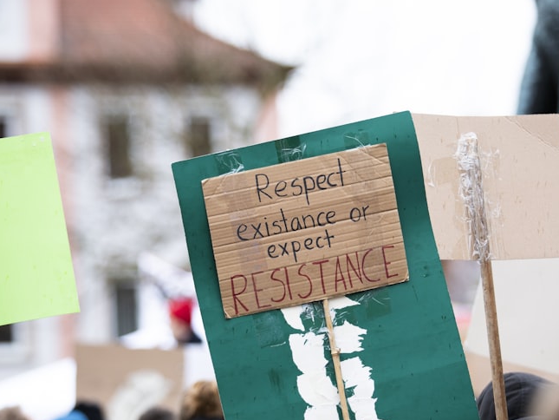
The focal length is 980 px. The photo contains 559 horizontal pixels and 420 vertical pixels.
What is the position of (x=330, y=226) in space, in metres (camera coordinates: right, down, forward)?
(0.14, 0.04, 2.68)

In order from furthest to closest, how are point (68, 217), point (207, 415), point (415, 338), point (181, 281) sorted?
point (68, 217) → point (181, 281) → point (207, 415) → point (415, 338)

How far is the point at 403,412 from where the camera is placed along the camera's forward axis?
2609 mm

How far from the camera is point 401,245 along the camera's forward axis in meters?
2.65

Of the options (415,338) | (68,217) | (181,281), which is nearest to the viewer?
(415,338)

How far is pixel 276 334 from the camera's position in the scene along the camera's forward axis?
2.63 metres

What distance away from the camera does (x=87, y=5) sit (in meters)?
26.1

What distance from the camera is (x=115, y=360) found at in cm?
707

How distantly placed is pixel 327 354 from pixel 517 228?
69 centimetres

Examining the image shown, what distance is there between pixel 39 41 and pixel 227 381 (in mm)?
22897

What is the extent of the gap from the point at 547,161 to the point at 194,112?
18433 mm

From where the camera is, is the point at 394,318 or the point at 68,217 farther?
the point at 68,217

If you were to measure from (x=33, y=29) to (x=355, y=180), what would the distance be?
22.9 m

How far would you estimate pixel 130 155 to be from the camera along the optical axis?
2323 cm

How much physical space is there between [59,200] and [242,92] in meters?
18.9

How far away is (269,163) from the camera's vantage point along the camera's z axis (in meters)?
2.68

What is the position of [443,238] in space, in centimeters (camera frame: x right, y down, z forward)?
(49, 8, 289)

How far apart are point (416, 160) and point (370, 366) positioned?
572mm

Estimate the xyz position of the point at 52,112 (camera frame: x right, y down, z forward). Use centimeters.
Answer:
(-561, -241, 2429)

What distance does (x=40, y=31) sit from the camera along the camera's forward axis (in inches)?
956

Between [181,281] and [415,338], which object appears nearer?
[415,338]

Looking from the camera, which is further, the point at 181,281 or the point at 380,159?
the point at 181,281

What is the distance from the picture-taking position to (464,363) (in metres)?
2.63
